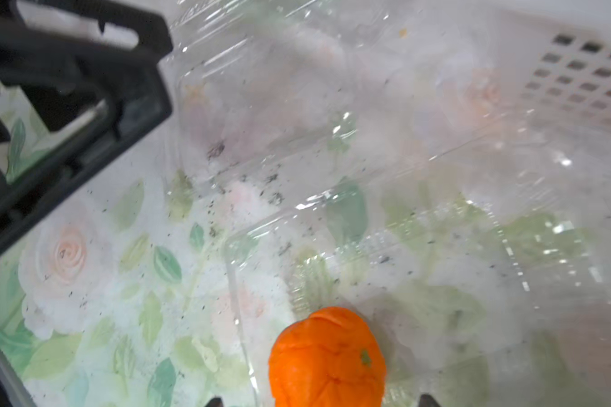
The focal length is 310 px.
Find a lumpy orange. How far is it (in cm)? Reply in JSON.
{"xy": [328, 370], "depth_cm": 14.3}
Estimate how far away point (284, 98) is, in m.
0.242
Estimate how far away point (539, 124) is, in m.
0.190
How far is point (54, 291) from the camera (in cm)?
26.3
